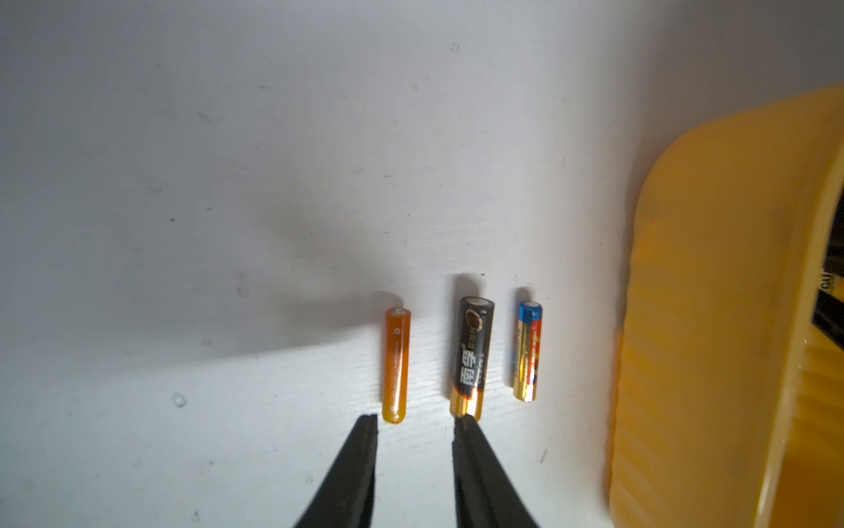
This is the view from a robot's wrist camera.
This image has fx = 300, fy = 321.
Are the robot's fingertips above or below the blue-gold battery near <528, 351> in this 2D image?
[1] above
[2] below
2
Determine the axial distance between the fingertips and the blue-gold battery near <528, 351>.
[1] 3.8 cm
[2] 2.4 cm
1
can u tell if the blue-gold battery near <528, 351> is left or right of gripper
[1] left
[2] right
2
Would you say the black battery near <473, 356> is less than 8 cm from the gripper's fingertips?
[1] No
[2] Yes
2
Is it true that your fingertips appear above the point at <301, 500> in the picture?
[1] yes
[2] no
1
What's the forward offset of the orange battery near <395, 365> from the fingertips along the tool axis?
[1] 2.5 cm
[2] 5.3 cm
1
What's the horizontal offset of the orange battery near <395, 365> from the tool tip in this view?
left by 0.9 cm
